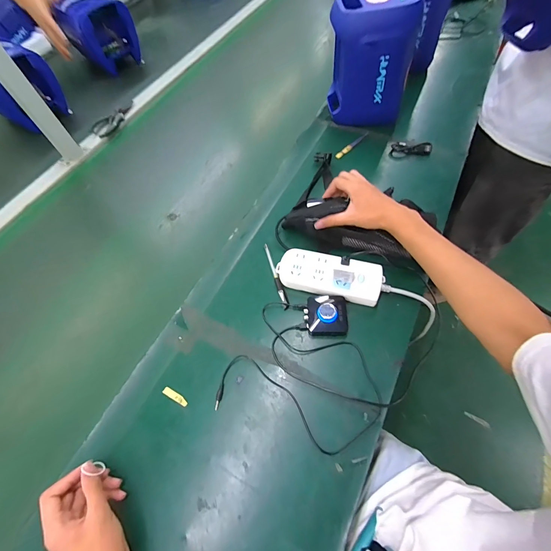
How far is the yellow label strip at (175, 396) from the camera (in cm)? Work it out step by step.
Edge pixels: (163, 389), (187, 404)
Actual size across the view ≈ 4.6 cm
Apparent size = √((187 − 163)² + (404 − 389)²) = 28 px
Focal length ≈ 290 px
Depth = focal length × actual size / apparent size = 290 × 4.6 / 28 = 47.6 cm
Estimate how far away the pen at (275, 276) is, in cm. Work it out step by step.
Edge pixels: (263, 245), (287, 308)
Actual size across the view ≈ 12.9 cm
Apparent size = √((287 − 263)² + (308 − 245)²) = 67 px
Depth = focal length × actual size / apparent size = 290 × 12.9 / 67 = 55.8 cm
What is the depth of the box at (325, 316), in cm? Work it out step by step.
Edge pixels: (303, 316), (347, 316)
Actual size across the view ≈ 7.6 cm
Apparent size = 347 − 303 = 44 px
Depth = focal length × actual size / apparent size = 290 × 7.6 / 44 = 50.1 cm
